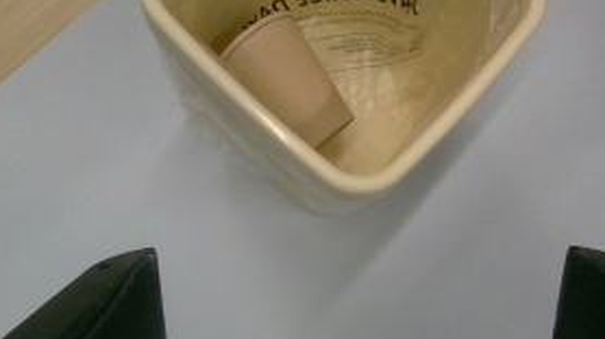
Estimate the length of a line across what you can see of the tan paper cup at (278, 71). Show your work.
Physical span ~ 8.1 cm
Endpoints: (250, 30), (324, 140)
Span in pixels = sqrt((324 - 250)**2 + (140 - 30)**2) = 133 px
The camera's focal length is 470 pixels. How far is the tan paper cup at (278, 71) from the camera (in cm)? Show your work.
Distance = focal length * physical span / span in pixels = 470 * 8.1 / 133 = 28.6 cm
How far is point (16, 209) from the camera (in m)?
0.336
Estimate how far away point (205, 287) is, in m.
0.346
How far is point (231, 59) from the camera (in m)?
0.292
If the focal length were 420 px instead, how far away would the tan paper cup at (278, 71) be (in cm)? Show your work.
Distance = focal length * physical span / span in pixels = 420 * 8.1 / 133 = 25.6 cm
